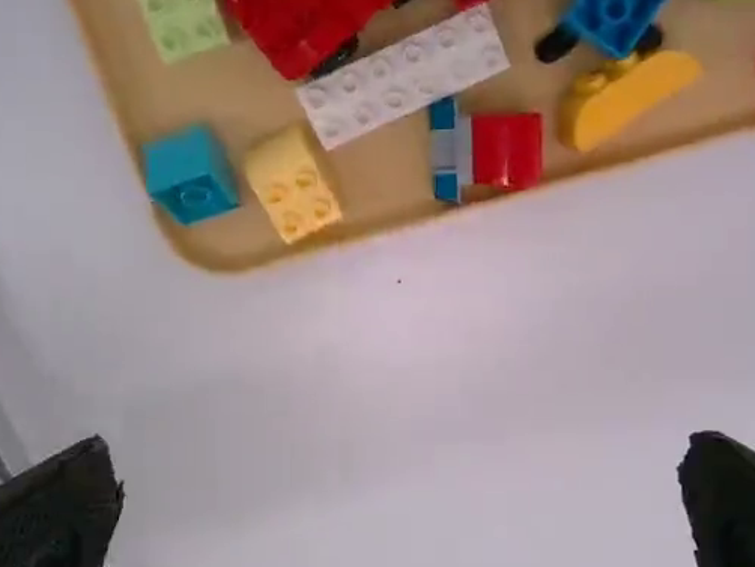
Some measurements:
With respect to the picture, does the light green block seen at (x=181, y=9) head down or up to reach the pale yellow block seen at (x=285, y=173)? down
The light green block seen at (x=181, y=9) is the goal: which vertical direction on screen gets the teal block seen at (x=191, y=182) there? up
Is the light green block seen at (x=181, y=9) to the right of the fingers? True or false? false
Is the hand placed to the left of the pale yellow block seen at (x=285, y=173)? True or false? false
